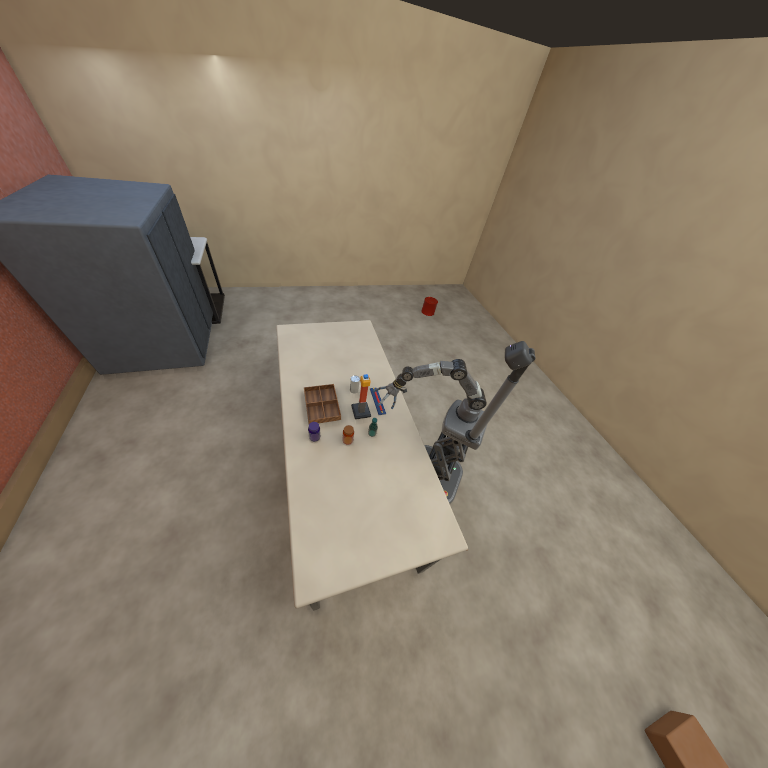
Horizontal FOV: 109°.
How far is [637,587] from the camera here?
218.8cm

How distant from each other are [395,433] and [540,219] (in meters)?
3.684

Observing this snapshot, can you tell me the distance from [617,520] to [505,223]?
411.8 centimetres

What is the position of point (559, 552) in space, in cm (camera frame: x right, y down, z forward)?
(146.4, 140.5, 228.3)

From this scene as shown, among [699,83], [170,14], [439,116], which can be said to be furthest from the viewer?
[439,116]

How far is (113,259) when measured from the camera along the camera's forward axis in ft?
7.011

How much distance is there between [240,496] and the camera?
7.306ft

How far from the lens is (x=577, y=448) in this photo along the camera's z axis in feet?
10.014

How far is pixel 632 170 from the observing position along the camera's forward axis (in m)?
2.656

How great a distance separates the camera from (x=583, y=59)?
294.4 centimetres

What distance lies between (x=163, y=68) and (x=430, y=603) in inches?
204.02

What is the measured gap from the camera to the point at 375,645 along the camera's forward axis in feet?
5.729

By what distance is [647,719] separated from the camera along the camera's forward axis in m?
1.694

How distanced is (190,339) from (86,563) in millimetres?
1921

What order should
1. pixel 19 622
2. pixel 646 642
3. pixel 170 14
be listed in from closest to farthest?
1. pixel 19 622
2. pixel 646 642
3. pixel 170 14

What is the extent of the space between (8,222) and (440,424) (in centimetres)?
367.8

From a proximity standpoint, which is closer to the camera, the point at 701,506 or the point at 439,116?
the point at 701,506

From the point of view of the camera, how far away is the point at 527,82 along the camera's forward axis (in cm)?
343.2

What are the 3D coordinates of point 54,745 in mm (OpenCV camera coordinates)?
(-1618, 1775, 1344)

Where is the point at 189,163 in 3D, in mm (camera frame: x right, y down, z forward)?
(-2208, -2503, 3108)

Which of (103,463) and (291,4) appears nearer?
(103,463)

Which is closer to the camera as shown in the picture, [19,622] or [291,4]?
[19,622]

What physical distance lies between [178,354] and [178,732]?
2.804 metres
